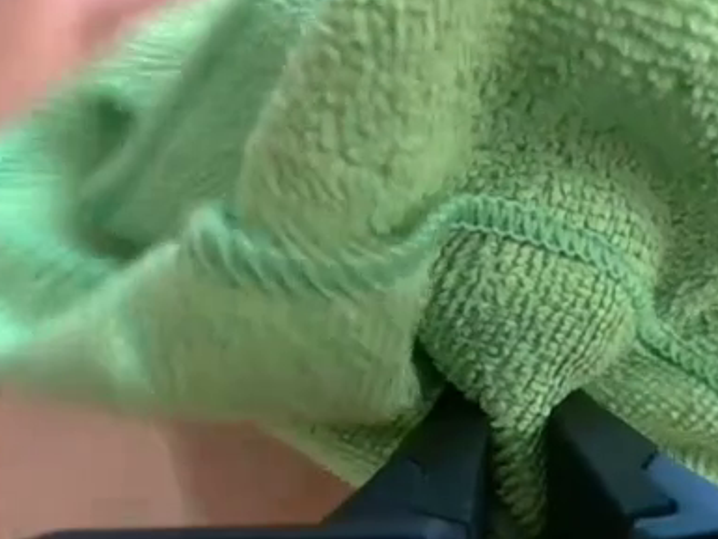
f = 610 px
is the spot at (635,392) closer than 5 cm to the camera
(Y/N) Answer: N
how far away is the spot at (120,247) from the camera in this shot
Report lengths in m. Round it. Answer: 0.12 m
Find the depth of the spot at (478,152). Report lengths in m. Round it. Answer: 0.09 m
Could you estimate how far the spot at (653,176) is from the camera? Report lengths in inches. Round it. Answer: 3 in
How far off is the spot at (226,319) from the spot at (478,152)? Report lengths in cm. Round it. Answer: 4 cm
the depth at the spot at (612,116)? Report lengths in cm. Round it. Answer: 8 cm
